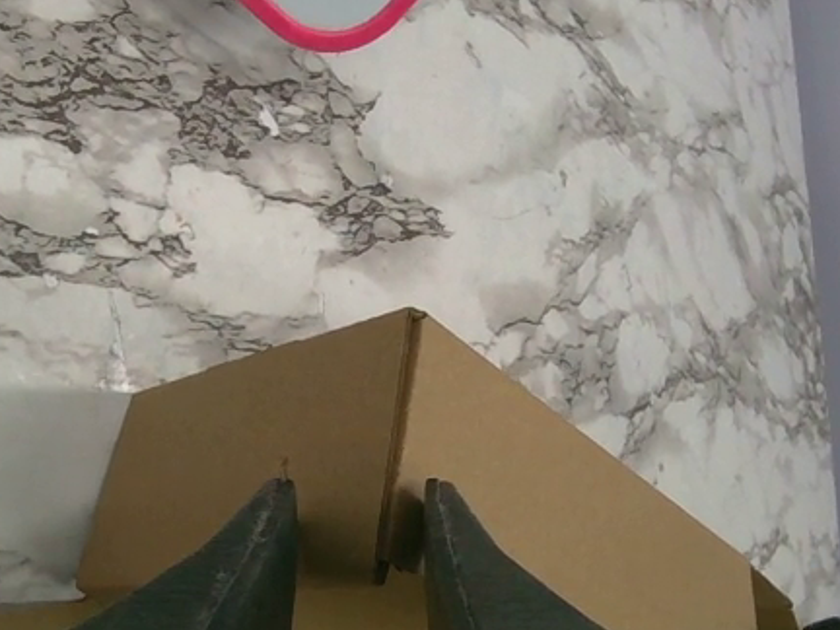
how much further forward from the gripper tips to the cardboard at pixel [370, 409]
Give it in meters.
0.014 m ahead.
